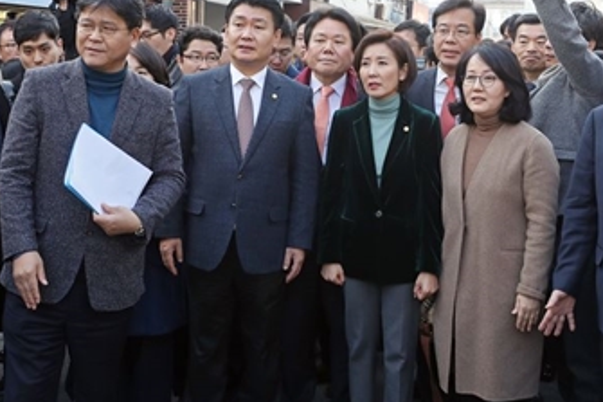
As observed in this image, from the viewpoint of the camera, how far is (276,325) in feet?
13.9

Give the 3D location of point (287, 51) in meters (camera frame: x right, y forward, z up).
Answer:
(-0.11, 6.32, 1.09)

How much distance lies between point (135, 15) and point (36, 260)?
100cm

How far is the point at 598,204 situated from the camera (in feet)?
12.1

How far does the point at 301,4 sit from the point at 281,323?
17911 mm

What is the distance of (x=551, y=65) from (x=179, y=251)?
107 inches

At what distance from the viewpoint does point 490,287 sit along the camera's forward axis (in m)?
3.89

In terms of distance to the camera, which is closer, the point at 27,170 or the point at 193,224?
the point at 27,170

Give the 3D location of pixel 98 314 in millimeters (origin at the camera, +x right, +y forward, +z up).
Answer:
(-786, 3367, -436)

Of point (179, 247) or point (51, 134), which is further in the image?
point (179, 247)

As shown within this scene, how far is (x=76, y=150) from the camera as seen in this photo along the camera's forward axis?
10.4ft

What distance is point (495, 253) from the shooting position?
12.7 feet

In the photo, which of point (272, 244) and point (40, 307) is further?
point (272, 244)

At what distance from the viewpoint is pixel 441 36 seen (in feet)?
17.1

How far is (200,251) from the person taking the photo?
4.03 metres

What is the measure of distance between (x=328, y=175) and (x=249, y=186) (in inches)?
15.6

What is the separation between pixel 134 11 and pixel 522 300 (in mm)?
2022

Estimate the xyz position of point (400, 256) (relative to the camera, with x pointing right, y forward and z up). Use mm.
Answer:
(440, 3991, -246)

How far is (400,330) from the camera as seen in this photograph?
4041 millimetres

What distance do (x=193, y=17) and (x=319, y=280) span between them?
11.4m

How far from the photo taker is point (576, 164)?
3.81 metres
